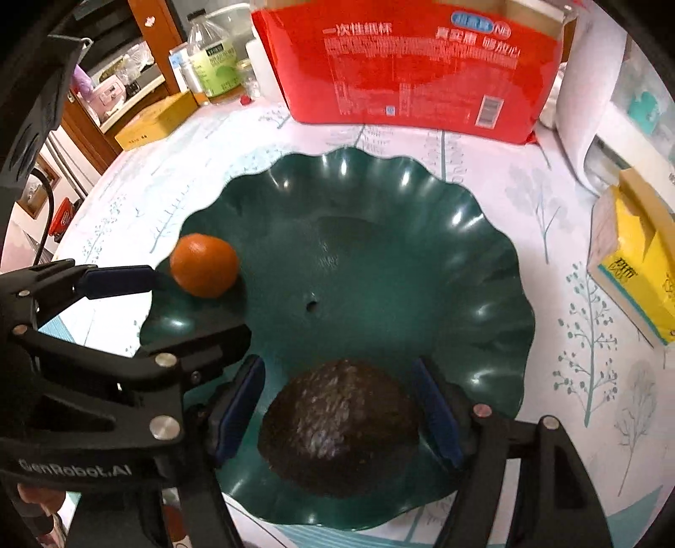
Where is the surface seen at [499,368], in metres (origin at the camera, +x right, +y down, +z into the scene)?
(0.083, 0.040, 0.110)

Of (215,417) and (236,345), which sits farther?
(236,345)

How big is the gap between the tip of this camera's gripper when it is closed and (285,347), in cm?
3.5

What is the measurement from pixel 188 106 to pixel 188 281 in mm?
428

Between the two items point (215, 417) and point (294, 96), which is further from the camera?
point (294, 96)

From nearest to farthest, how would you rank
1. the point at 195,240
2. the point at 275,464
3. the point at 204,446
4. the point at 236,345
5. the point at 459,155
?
the point at 204,446, the point at 275,464, the point at 236,345, the point at 195,240, the point at 459,155

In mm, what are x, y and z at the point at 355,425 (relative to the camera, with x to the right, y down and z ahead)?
(5, 44, 75)

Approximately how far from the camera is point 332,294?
151 millimetres

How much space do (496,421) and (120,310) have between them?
0.282 m

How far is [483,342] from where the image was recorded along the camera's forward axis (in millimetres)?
120

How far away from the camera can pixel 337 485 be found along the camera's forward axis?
0.240 ft

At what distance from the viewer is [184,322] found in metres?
0.150

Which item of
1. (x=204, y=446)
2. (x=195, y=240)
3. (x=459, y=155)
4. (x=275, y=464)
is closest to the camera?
(x=204, y=446)

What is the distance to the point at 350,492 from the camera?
2.92 inches

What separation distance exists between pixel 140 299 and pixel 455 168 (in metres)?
0.302

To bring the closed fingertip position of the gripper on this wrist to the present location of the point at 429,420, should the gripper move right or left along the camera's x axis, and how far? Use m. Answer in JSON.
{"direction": "right", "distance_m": 0.033}

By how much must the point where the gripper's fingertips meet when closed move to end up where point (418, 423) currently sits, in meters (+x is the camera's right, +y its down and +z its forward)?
(0.030, 0.016, -0.041)

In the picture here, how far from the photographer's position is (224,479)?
101 mm

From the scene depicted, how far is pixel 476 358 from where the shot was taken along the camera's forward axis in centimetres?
11.9

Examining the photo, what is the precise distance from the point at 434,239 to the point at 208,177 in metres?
0.230

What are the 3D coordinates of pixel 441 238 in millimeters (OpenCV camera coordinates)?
(65, -33, 152)

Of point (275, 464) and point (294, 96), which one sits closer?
point (275, 464)

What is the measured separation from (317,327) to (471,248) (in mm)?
104

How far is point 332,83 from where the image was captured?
7.18 inches

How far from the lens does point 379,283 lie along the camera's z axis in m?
0.150

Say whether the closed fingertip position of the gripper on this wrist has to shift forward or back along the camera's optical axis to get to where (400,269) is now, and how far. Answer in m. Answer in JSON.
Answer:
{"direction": "forward", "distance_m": 0.022}

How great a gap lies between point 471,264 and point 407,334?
2.25 inches
